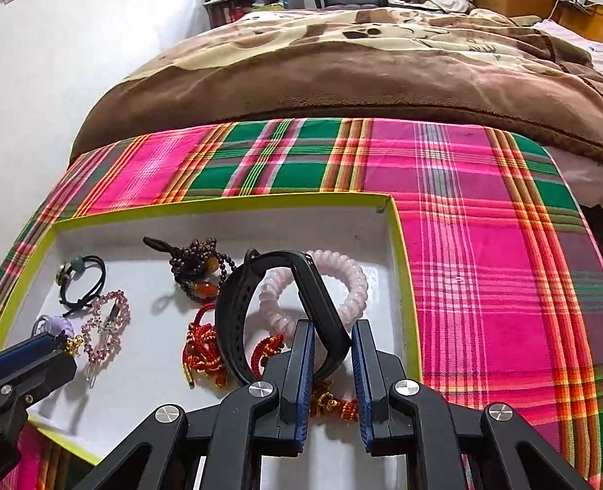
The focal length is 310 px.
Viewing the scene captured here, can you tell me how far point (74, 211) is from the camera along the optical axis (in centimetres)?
27.0

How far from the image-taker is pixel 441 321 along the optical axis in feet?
0.450

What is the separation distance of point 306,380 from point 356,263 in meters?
0.092

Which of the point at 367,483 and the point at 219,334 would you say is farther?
the point at 219,334

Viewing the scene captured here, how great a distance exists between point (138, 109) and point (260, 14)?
1154mm

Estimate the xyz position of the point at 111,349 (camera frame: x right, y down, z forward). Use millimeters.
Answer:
(-116, 61, 151)

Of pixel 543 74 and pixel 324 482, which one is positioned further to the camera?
pixel 543 74

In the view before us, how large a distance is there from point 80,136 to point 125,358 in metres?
0.832

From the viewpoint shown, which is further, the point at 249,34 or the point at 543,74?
the point at 249,34

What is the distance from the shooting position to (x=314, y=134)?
0.882 feet

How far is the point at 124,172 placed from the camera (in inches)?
11.66

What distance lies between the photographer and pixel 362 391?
79 mm

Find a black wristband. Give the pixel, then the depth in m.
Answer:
(237, 311), 0.137 m

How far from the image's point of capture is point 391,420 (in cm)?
6.7

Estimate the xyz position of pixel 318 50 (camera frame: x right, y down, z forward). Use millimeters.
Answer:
(32, -471, 635)

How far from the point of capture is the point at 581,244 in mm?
145

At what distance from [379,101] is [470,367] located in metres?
0.512

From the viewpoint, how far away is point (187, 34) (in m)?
1.794
